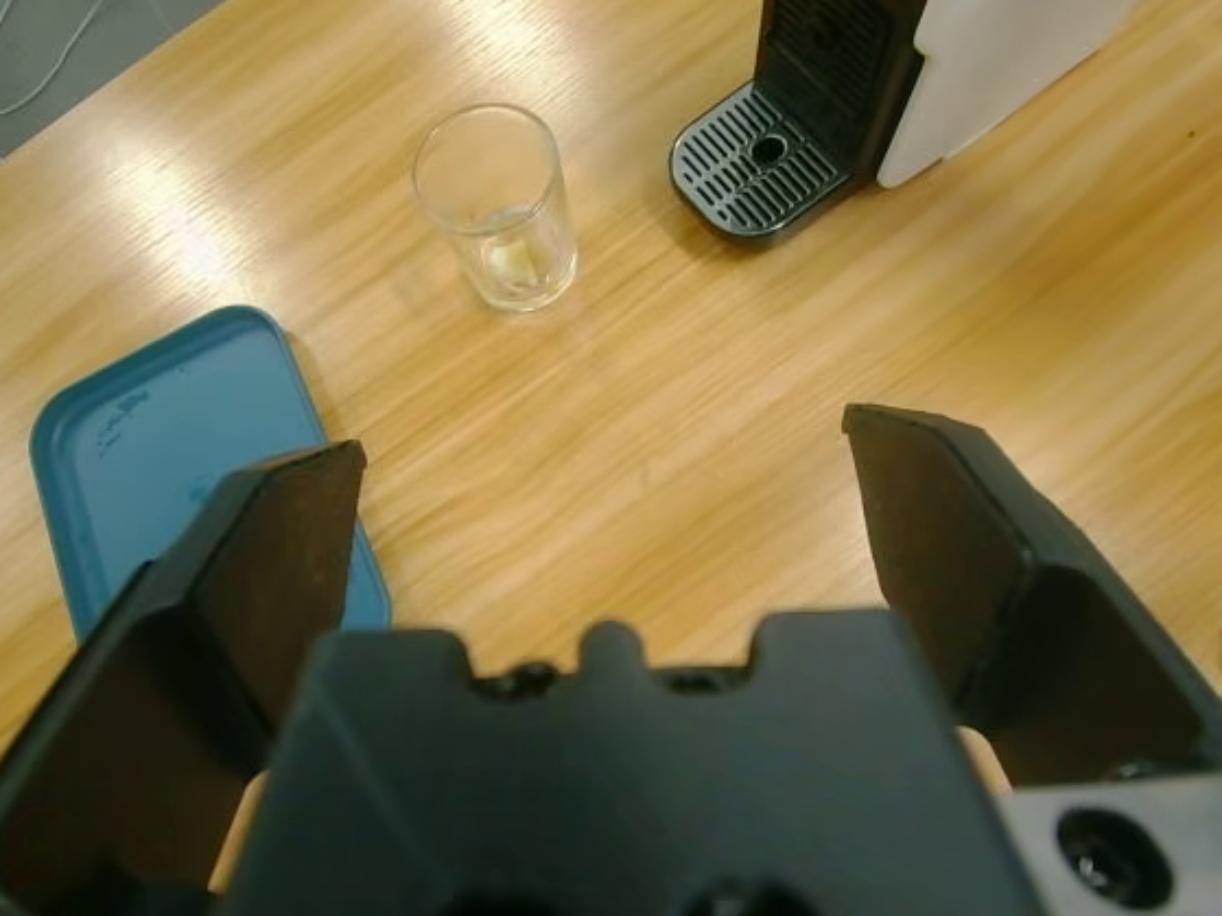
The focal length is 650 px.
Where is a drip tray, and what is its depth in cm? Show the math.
Location: (750, 171)
Edge pixels: (707, 219), (799, 126)
Apparent span = sqrt((799 - 707)^2 + (219 - 126)^2) = 131 px
Actual span ≈ 7.5 cm
Depth = focal length * actual span / apparent span = 650 * 7.5 / 131 = 37.2 cm
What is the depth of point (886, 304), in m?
0.359
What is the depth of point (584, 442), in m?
0.362
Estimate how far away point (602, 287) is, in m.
0.380
